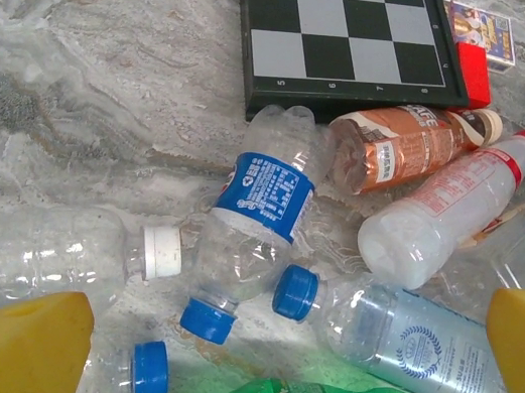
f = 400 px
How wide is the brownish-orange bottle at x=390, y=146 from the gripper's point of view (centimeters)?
Close to 5 cm.
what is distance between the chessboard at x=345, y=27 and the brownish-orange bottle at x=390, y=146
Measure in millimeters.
I get 115 mm.
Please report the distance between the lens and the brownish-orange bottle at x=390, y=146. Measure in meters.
0.27 m, roughly.
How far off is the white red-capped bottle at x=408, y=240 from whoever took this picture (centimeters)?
Estimated at 25 cm.
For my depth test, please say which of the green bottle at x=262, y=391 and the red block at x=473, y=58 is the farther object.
The more distant is the red block.
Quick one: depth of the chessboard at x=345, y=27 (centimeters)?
About 32 cm from the camera.
